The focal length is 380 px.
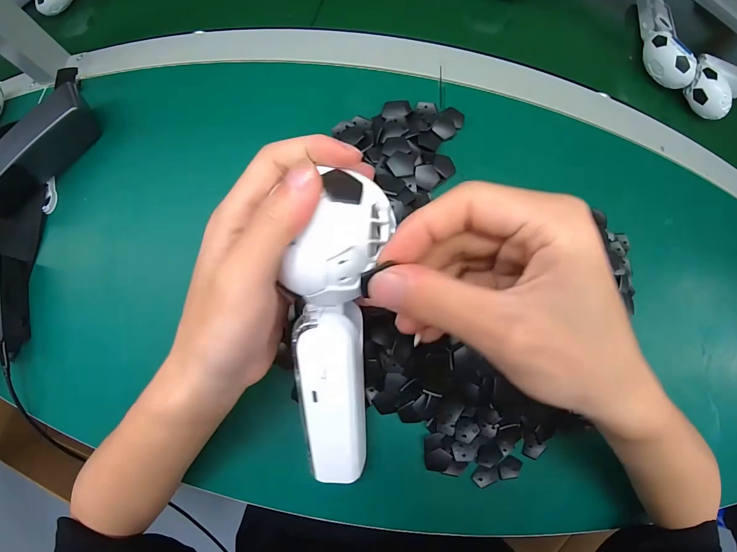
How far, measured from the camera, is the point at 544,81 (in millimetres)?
284

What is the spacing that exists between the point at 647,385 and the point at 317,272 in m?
0.146

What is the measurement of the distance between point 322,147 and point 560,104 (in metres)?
0.241

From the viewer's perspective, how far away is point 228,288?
5.27 inches

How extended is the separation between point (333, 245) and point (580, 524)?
0.298 metres

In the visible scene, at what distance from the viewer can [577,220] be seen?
0.115 m

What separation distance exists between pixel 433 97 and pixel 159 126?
22.4 centimetres

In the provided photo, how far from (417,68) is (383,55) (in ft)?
0.098

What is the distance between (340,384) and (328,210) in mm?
83

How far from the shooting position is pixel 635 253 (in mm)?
257

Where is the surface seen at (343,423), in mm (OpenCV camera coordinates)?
(-13, 76, 186)

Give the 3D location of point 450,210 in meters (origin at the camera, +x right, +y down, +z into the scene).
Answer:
(0.028, -0.023, 0.129)

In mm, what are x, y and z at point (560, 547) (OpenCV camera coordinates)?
(515, 710, 723)

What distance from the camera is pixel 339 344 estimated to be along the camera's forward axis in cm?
17.1

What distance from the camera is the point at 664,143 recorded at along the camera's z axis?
0.897 feet

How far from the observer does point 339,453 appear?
0.192 metres

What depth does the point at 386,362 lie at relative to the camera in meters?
0.234

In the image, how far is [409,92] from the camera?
10.66 inches
